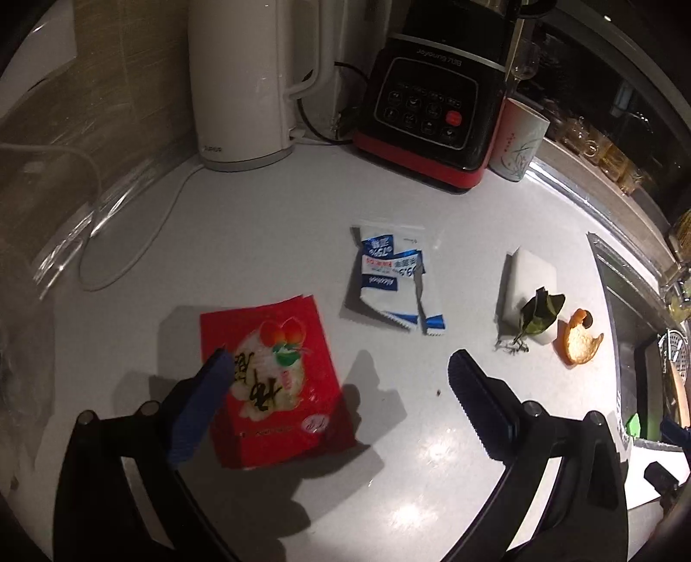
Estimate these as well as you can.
**Question:** Depth estimate for the white sponge block at <529, 273>, please. [cm] Number only.
**Answer:** 22.6

**Question:** Depth comparison between the red snack wrapper at <277, 385> and the mug at <521, 145>: which is farther?
**Answer:** mug

**Question:** Between the white kettle at <246, 82> and the green leaf at <538, 318>, which is at greater depth?
**Answer:** white kettle

**Question:** Quick check: how far is the point at <246, 216> from the red-and-black blender at <428, 117> in cm? Number only.
**Answer:** 24.5

**Question:** Distance of the point at <444, 266> from the lens in cm? Number only.
**Answer:** 24.6

**Question:** Calculate the distance from the white sponge block at <529, 273> to the mug at <521, 145>. [cm] Number only.
**Answer:** 25.8

